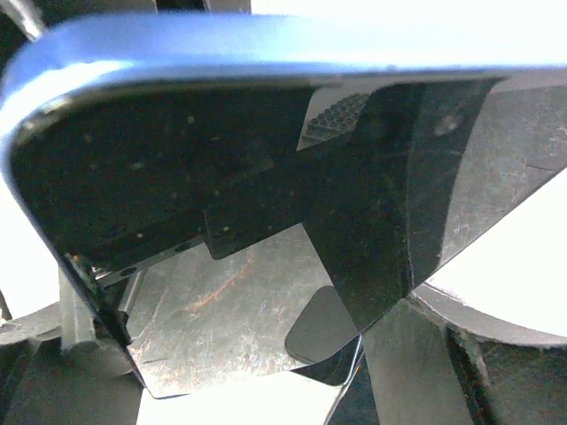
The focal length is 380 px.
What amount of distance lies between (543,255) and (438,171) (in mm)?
285

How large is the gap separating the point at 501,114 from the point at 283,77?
3.6 cm

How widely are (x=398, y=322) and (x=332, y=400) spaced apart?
0.206 meters

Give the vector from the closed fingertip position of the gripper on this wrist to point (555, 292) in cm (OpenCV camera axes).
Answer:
(21.1, 4.2, 14.3)

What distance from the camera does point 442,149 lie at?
0.214 ft

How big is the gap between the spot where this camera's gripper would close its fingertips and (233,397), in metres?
0.178

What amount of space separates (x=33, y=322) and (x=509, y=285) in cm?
31.0

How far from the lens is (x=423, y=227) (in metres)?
0.081

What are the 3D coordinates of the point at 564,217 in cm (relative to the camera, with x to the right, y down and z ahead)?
(21.3, 0.4, 30.1)

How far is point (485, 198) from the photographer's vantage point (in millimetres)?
76

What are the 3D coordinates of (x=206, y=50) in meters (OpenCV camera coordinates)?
(-0.009, -0.019, 0.045)

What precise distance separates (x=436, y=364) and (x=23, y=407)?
77mm

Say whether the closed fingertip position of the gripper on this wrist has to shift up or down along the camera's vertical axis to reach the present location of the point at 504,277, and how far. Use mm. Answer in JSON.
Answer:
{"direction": "down", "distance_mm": 31}

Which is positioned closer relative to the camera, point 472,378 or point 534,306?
point 472,378

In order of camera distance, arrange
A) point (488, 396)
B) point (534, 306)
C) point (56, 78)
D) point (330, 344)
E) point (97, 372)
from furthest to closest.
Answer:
point (534, 306) > point (330, 344) > point (97, 372) > point (488, 396) > point (56, 78)

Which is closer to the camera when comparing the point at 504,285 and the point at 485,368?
the point at 485,368

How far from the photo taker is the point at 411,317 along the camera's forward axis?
93mm

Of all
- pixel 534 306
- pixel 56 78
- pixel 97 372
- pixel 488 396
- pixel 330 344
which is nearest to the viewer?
pixel 56 78

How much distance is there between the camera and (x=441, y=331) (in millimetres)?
78

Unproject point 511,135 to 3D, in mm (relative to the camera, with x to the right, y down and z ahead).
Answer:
(37, -13, 65)

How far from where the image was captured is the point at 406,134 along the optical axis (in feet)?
0.200

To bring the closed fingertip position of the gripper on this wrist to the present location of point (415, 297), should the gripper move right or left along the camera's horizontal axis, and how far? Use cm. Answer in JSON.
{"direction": "right", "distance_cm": 4.3}

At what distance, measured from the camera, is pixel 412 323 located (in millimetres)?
93

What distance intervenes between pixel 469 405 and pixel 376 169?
0.044 m

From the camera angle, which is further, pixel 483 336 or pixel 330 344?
pixel 330 344

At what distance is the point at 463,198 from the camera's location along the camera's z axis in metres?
0.076

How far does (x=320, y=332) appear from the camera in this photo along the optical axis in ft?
0.357
